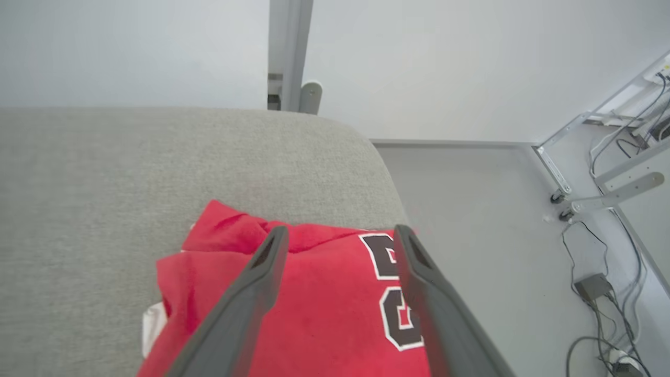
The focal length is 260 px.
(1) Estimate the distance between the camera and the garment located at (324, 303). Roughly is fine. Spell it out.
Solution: Seven inches
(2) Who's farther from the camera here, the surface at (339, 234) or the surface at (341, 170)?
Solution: The surface at (341, 170)
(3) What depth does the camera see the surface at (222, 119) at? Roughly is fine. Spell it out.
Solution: Thirteen inches
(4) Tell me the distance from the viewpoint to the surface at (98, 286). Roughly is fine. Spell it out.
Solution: Seven inches
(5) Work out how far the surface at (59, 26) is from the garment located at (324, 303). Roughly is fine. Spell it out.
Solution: Eighteen inches
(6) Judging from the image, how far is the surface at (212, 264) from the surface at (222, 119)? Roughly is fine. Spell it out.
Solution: Eight inches
